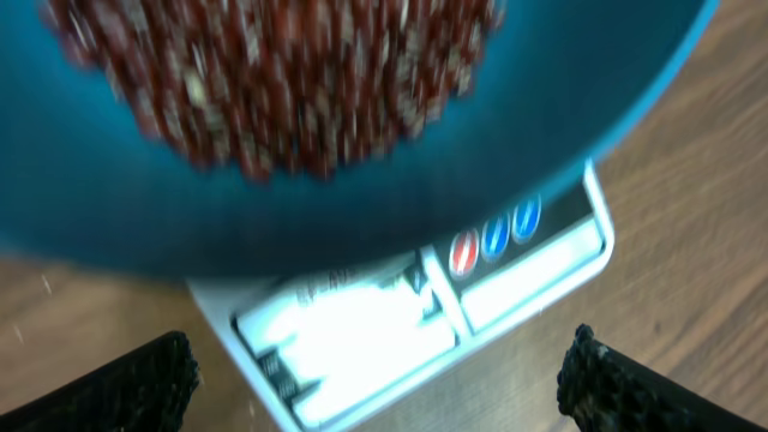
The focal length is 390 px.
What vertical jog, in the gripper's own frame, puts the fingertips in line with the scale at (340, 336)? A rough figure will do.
Move 3 cm down.
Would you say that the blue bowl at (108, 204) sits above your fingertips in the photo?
Yes.
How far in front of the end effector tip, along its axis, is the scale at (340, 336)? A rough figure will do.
It's 4 cm.
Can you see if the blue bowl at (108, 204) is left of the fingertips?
yes
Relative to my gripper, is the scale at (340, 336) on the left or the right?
From what I can see, left.
